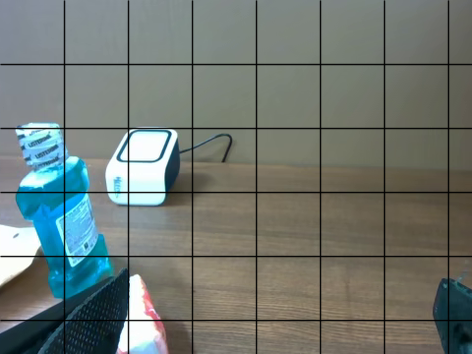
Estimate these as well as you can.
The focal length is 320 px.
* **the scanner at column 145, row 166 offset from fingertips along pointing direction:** 14.3 inches.
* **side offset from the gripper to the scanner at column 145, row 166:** Left 8.0 inches.
